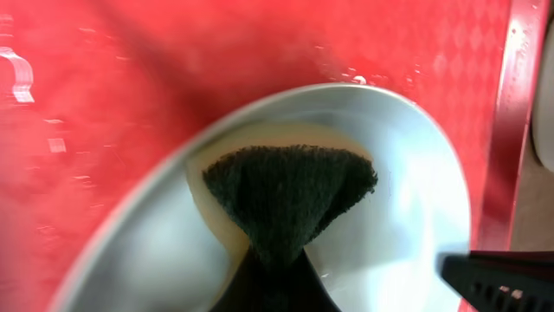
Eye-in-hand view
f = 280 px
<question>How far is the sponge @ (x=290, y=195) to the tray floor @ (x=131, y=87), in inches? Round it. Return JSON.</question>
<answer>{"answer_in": 2}</answer>
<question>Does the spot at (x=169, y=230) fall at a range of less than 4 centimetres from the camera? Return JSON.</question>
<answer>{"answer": false}</answer>
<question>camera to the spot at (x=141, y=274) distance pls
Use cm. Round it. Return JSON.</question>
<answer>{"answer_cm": 9}</answer>
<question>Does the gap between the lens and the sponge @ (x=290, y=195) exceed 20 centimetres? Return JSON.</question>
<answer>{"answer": false}</answer>
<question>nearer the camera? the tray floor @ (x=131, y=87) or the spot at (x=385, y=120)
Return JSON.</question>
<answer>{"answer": "tray floor @ (x=131, y=87)"}</answer>
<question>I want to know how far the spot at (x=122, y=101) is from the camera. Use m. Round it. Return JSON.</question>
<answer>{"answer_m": 0.08}</answer>
